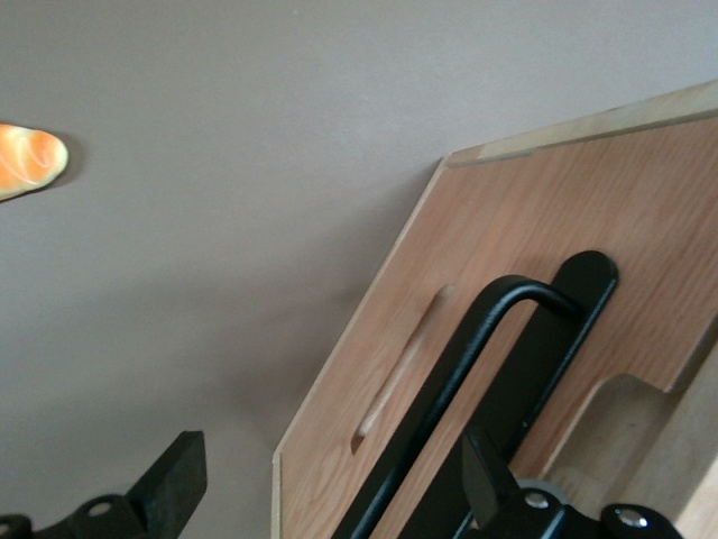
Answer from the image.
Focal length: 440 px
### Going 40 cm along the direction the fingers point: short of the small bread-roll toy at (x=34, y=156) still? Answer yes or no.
No.

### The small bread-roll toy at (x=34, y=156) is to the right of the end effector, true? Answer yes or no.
No.

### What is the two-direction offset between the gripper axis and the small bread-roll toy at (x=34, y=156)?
Left by 23.0 cm; up by 11.3 cm.

